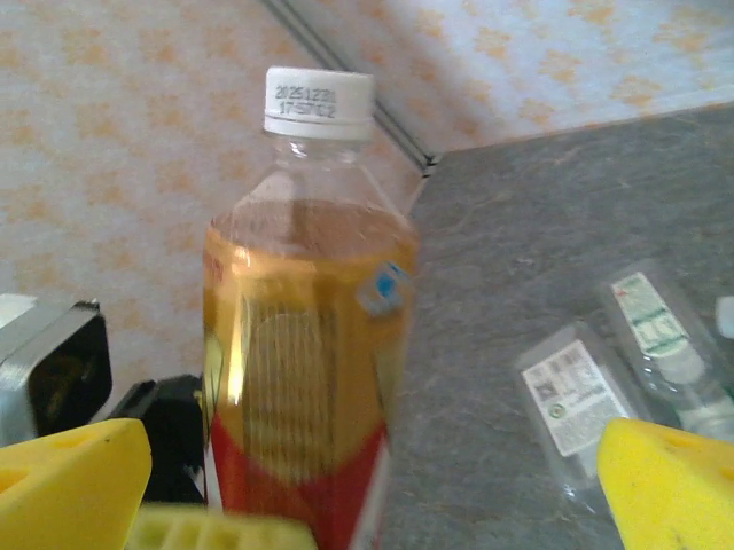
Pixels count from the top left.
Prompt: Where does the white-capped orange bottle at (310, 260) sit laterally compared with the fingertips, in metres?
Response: 0.017 metres to the left, more or less.

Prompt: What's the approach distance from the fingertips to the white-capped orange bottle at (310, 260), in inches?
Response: Roughly 1.7 inches.

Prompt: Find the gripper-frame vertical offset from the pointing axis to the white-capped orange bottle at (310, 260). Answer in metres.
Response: It's 0.021 metres up in the gripper's frame.

